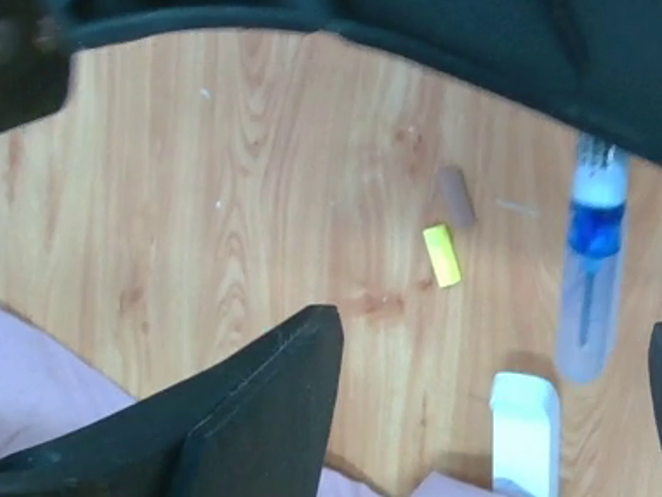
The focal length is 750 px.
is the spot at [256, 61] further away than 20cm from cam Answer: Yes
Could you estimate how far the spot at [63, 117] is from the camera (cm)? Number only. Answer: 52.2
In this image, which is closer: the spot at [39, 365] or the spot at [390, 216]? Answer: spot at [390, 216]
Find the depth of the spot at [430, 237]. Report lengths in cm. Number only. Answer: 37.9
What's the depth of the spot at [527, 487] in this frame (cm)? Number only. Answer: 35.5
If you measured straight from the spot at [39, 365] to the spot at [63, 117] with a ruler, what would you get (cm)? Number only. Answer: 17.0
